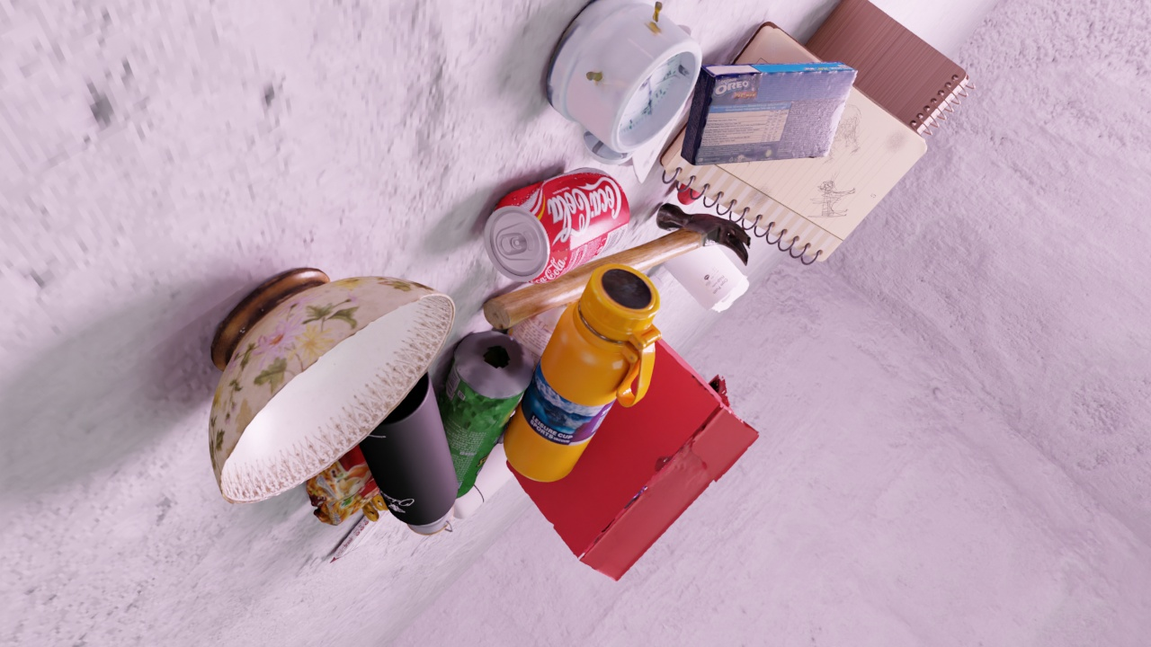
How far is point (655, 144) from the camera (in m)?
0.579
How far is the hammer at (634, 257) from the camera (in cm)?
78.9
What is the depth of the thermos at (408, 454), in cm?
64.0
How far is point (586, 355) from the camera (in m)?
1.141
